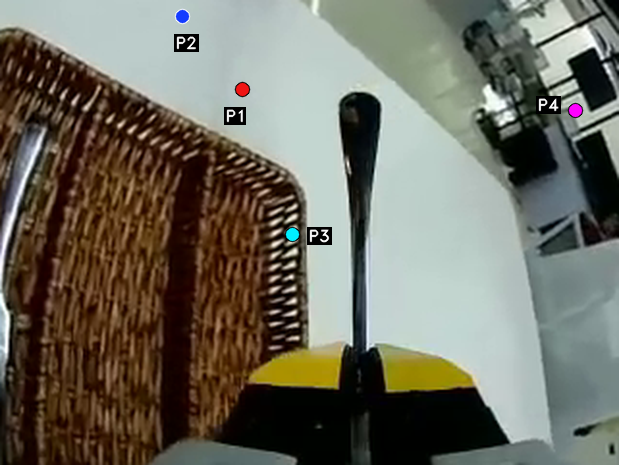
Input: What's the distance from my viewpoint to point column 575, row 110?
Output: About 4.082 m from the camera.
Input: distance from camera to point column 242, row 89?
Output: I'd estimate 0.372 m.
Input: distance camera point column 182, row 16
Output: 0.337 m from the camera.
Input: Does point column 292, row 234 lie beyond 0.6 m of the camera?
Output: Nope
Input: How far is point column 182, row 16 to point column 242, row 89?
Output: My estimate is 0.095 m.
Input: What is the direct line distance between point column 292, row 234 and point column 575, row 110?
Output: approx 5.190 m
